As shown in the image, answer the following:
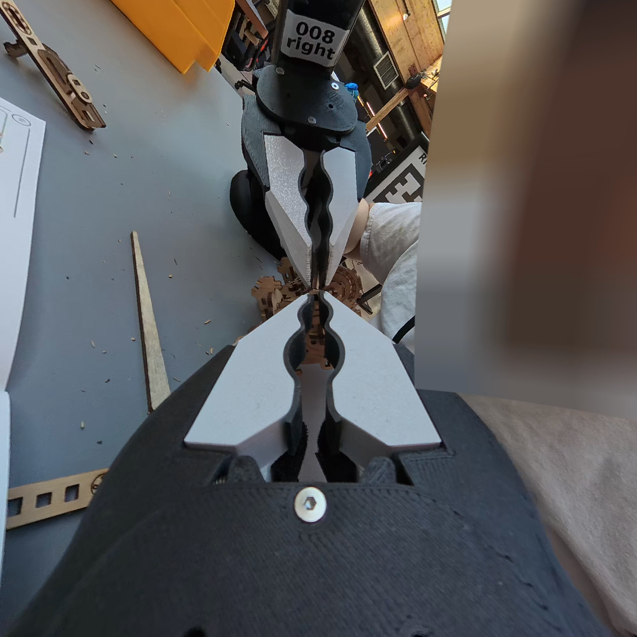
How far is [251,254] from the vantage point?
24.8 centimetres

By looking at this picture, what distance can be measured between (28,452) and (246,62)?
324.8 cm

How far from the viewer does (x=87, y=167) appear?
0.15m

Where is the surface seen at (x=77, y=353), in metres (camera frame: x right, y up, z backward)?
(-0.094, -0.014, -0.104)

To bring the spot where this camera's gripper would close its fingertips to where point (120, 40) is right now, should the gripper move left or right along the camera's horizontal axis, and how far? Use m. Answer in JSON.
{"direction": "left", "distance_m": 0.193}

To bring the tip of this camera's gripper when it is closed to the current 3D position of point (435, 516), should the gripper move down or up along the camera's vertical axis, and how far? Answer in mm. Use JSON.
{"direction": "down", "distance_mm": 50}

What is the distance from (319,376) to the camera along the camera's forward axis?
0.23 metres

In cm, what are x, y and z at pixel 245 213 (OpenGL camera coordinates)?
(-7.1, 10.2, -26.0)

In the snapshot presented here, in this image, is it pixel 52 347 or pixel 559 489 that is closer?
pixel 52 347

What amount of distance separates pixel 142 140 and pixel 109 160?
54 mm

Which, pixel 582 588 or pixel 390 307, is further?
pixel 390 307

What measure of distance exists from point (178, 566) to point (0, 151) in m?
0.18

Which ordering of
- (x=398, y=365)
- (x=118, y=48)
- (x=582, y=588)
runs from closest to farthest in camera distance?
(x=398, y=365)
(x=582, y=588)
(x=118, y=48)

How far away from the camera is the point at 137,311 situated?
13.2cm

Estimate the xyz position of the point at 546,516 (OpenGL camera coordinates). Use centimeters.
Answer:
(15.1, -13.1, -17.7)

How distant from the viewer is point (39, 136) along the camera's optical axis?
5.44 inches

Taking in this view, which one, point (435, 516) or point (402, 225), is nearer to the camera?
point (435, 516)

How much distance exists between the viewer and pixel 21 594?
6.8 cm

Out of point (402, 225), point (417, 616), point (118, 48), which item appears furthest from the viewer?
point (402, 225)

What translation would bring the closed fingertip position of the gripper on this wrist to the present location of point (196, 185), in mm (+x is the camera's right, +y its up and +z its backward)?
(-107, 103, -82)

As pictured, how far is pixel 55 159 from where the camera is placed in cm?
14.0

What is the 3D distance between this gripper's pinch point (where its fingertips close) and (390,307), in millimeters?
222

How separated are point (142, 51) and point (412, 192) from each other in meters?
0.72

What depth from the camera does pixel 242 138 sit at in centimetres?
16.8

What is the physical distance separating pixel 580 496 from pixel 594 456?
2.8cm

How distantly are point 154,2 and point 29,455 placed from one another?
449 millimetres

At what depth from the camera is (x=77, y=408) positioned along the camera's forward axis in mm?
96
